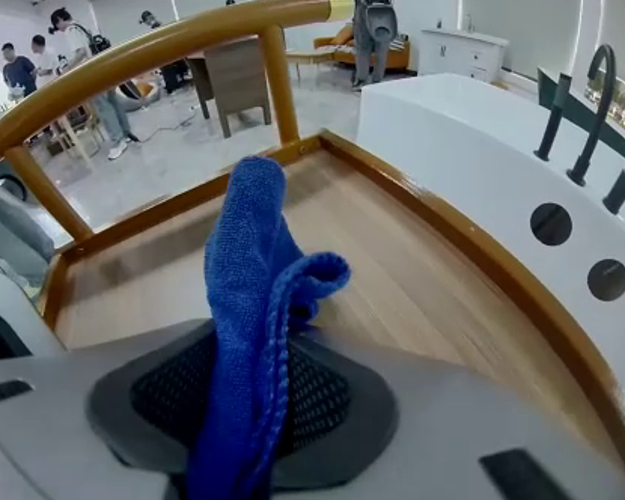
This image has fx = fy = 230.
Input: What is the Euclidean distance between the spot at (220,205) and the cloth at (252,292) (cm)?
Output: I get 11.0 cm.
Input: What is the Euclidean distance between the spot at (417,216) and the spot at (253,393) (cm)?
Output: I get 13.9 cm.
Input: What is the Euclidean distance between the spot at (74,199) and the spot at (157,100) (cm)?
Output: I get 277.7 cm.
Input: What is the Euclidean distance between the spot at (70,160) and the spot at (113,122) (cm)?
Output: I get 99.6 cm.
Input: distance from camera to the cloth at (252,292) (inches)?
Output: Roughly 3.6 in.
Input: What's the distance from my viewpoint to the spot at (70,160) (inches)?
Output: The depth is 67.9 in.
